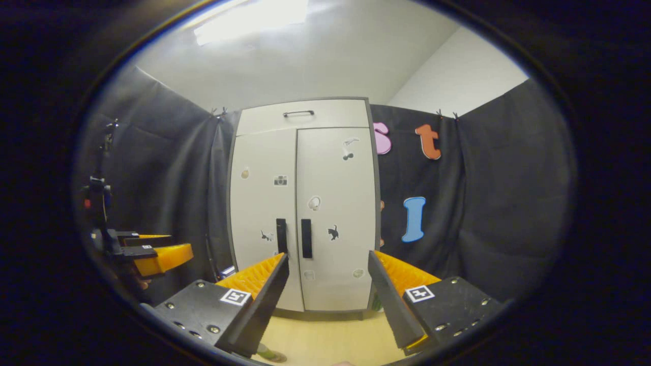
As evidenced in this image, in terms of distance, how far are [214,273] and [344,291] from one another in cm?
74.7

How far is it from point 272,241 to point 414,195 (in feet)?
2.692

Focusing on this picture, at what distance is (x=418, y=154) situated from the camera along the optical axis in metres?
0.900

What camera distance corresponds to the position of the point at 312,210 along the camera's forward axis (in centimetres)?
49.9

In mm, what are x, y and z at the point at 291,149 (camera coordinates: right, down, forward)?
(-115, -141, 522)

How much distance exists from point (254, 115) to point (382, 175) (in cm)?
73.6

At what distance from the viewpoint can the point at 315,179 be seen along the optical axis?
0.512m

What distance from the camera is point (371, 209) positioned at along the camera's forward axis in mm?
506

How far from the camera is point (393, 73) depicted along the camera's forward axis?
1604mm

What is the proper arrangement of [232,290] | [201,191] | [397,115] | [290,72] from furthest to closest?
[290,72] > [397,115] > [201,191] > [232,290]

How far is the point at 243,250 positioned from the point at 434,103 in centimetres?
203.4

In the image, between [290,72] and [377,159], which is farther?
[290,72]

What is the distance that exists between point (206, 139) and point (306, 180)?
0.827 m

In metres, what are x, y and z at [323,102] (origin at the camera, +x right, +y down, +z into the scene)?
(-0.010, -0.376, 0.564)

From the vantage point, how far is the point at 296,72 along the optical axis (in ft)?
5.044

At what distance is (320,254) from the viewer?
48.4 centimetres

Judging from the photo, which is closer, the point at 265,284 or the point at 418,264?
the point at 265,284

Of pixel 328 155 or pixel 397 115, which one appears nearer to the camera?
pixel 328 155

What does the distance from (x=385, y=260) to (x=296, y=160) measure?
1.499ft

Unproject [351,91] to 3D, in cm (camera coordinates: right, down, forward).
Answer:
(38.9, -165.4, 207.6)

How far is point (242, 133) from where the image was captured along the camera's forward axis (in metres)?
0.531

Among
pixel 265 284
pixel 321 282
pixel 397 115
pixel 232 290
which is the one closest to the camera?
pixel 232 290

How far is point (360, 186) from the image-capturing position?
512 millimetres
